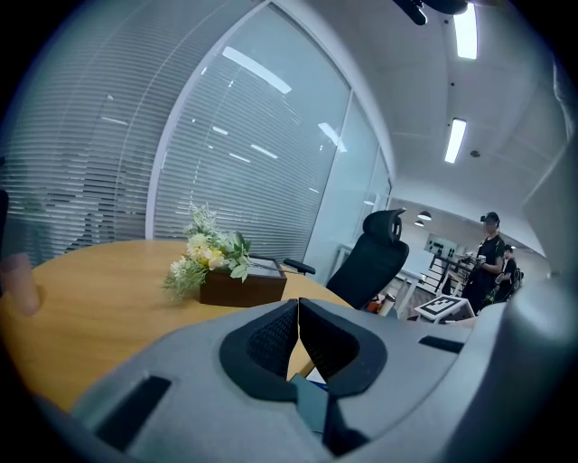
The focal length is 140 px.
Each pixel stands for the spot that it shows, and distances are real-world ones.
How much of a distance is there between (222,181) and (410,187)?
155.76 inches

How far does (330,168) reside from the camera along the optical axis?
1059 millimetres

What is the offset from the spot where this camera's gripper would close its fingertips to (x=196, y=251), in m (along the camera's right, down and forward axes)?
(-0.196, -0.012, 0.126)

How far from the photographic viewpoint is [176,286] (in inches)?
7.74

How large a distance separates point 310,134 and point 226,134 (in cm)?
56.2

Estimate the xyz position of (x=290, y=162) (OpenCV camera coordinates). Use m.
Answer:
(-0.010, -0.424, 0.793)

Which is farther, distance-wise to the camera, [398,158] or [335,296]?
[398,158]

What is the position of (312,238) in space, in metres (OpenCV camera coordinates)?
(0.185, 0.066, 1.187)

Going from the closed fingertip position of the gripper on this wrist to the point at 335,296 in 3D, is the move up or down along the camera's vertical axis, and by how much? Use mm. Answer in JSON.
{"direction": "down", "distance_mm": 192}

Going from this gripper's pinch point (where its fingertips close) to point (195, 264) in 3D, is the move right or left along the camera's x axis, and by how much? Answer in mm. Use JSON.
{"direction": "left", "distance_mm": 196}

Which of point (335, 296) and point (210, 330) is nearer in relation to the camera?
point (210, 330)

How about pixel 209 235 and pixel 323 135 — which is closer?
pixel 209 235

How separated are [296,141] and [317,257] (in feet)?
3.409

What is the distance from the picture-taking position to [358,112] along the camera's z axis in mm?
1109

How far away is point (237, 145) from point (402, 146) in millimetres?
3458

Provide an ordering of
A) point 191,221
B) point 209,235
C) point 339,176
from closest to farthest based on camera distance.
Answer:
point 209,235 < point 191,221 < point 339,176

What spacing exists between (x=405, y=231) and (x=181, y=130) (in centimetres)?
452.6

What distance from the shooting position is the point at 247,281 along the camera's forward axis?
0.288m

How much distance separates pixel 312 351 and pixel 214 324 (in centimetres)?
7.0

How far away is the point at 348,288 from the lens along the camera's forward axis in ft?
2.039

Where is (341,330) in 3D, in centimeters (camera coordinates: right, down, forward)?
(2.6, 5.3, 6.0)

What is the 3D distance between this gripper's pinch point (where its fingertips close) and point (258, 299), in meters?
0.249

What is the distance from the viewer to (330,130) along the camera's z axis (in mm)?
920

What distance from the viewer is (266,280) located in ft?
1.002

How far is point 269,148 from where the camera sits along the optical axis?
67.5cm

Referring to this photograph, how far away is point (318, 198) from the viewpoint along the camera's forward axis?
1074 millimetres

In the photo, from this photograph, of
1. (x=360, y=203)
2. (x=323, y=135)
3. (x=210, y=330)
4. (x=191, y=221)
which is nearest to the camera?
(x=210, y=330)
